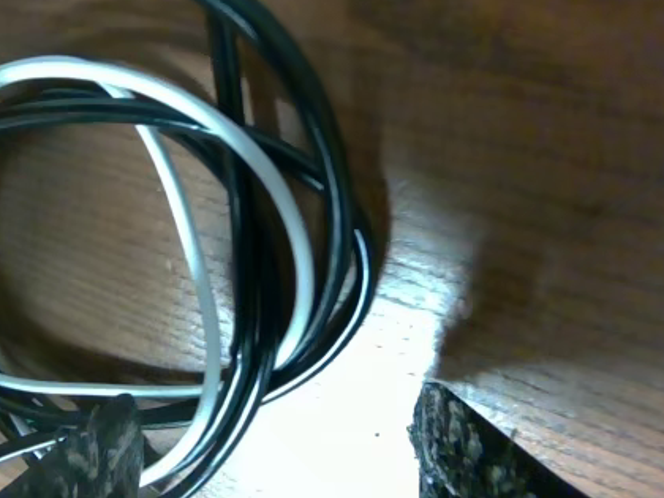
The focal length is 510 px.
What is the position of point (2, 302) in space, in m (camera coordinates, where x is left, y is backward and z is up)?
(0.093, -0.134, -0.015)

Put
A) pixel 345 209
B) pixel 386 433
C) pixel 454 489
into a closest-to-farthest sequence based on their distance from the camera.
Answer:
pixel 454 489
pixel 345 209
pixel 386 433

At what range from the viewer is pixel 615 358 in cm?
9.5

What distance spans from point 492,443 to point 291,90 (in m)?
0.063

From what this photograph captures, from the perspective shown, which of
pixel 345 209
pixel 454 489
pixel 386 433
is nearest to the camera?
pixel 454 489

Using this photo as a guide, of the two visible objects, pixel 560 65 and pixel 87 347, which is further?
pixel 87 347

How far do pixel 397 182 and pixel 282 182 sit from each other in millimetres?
20

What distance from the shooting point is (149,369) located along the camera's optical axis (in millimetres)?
127

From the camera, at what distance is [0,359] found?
0.468ft

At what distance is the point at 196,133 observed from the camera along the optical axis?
89mm

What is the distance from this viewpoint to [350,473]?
0.121 m

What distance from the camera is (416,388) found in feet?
0.353

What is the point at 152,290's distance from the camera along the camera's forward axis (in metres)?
0.117

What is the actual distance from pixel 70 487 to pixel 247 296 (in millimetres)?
47

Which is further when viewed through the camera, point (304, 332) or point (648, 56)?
point (304, 332)

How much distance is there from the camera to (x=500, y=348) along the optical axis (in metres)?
0.100

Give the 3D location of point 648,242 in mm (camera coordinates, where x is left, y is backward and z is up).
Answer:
(-49, -87, 1)

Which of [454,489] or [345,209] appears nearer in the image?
[454,489]

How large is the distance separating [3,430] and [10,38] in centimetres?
11.0

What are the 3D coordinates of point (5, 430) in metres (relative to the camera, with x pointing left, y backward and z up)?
(0.096, -0.139, -0.054)

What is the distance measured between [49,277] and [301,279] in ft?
0.239

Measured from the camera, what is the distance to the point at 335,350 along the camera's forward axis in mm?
105

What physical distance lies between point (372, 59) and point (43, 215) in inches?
3.40
